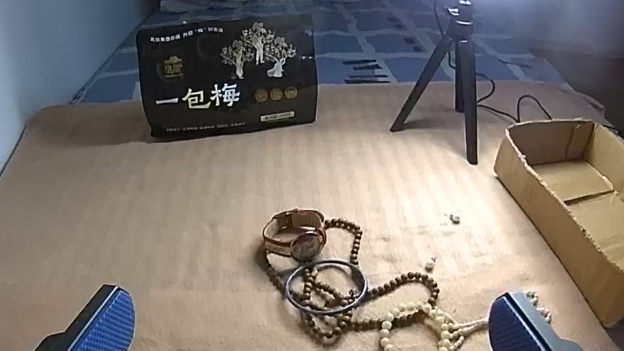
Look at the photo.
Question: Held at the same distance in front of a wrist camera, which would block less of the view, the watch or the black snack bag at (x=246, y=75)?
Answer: the watch

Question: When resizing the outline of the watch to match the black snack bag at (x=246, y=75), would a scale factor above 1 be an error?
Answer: no

